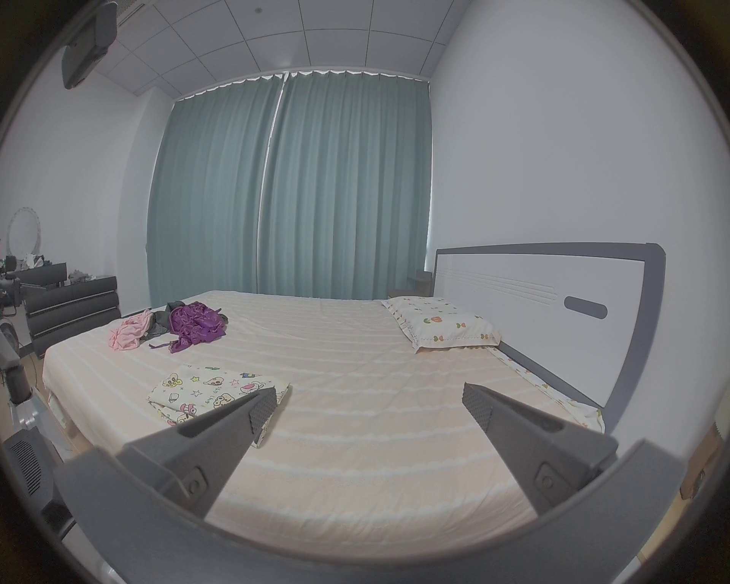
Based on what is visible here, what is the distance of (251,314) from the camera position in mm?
1018

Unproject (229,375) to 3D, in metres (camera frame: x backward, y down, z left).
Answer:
(-0.437, 0.220, 0.361)

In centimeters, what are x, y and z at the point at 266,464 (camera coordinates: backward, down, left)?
(-24.4, 28.9, 16.5)

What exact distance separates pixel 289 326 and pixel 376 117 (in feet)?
6.875

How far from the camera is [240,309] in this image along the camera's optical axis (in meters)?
1.085

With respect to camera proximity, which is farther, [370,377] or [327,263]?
[327,263]

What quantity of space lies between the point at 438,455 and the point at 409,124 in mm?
2429

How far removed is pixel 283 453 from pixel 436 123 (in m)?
2.461

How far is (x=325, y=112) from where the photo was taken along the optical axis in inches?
60.56

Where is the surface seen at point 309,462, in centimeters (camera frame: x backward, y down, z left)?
(-26.5, 29.1, 9.4)

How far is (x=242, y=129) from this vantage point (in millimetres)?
1480

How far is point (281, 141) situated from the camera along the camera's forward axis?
155.3cm

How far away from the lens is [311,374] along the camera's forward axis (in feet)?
1.769

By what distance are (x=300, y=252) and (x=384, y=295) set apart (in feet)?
3.003

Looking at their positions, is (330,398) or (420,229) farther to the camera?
(420,229)

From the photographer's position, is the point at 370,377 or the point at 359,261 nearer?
the point at 370,377

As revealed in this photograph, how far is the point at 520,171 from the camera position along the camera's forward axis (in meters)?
0.630

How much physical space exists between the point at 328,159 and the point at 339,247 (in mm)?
871

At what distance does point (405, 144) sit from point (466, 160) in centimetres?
86.7

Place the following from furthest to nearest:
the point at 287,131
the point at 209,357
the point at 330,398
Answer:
the point at 287,131, the point at 209,357, the point at 330,398

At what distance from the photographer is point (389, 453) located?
0.298 meters

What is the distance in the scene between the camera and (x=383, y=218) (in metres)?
1.781

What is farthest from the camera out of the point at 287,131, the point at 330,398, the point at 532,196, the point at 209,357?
the point at 287,131
